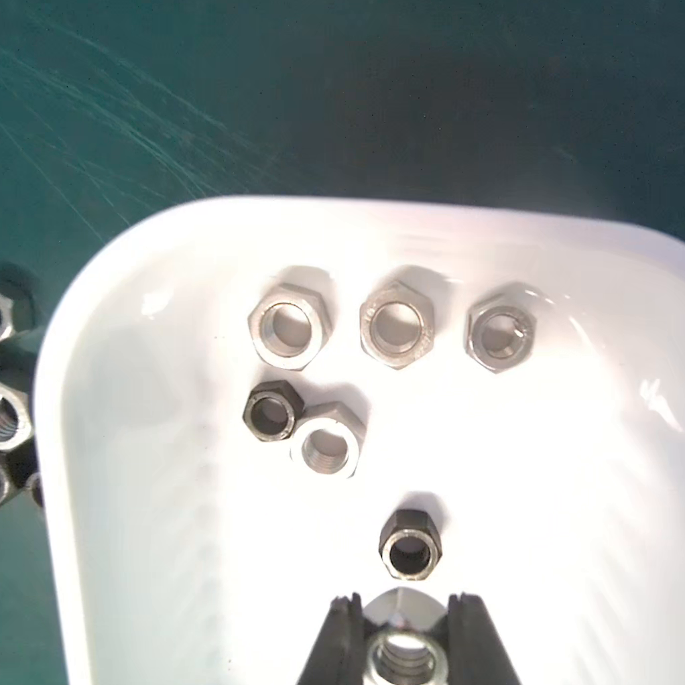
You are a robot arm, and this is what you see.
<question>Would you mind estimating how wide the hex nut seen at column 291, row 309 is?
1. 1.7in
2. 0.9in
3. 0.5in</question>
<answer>2</answer>
